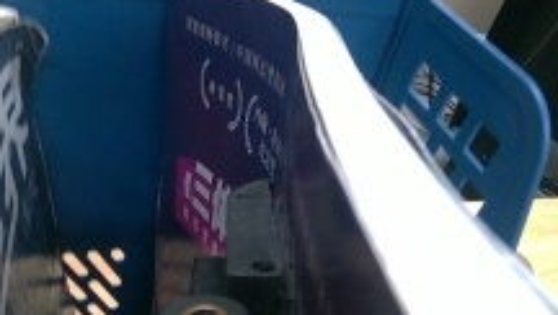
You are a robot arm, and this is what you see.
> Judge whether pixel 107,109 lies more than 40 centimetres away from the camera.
no
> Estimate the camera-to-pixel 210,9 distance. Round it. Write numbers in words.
sixteen centimetres
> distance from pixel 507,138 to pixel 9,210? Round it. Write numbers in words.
fifteen centimetres
